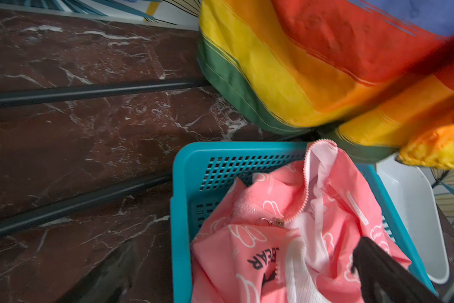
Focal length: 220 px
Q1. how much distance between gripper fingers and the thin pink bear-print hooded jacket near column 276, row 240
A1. 0.141 m

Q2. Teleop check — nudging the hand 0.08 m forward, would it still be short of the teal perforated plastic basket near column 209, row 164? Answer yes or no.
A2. Yes

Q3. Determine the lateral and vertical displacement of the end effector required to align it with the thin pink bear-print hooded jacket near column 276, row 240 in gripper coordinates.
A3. 0.030 m right, 0.110 m down

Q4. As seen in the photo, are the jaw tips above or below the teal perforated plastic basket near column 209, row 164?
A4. Below

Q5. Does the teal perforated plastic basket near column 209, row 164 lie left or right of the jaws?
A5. Left

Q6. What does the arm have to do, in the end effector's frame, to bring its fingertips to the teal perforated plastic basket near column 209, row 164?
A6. 0.051 m left, 0.095 m down, 0.180 m forward

